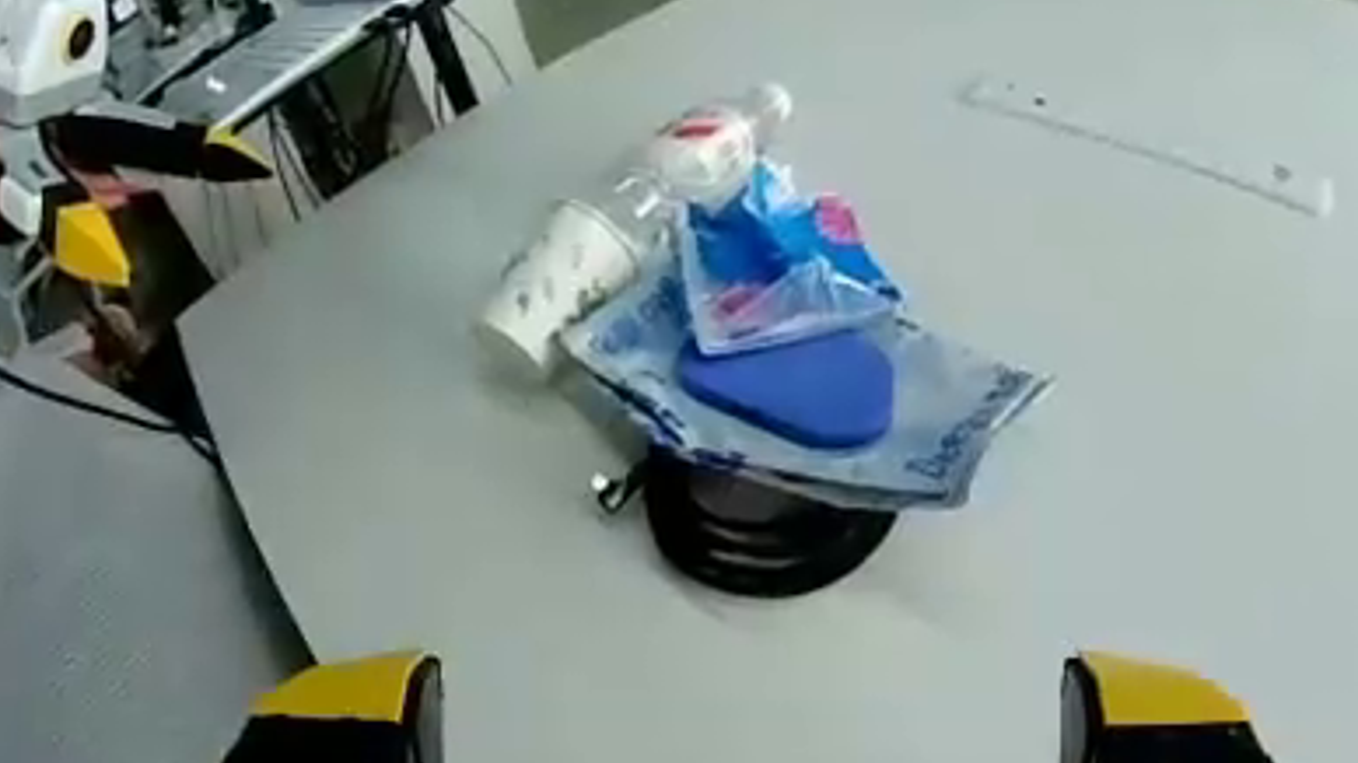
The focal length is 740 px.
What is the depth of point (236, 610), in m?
0.326
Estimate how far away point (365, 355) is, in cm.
44.8
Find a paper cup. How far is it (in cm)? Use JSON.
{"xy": [582, 260], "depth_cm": 37.9}
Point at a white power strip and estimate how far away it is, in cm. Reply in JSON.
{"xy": [1268, 180], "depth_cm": 40.5}
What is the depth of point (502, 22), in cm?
199.0
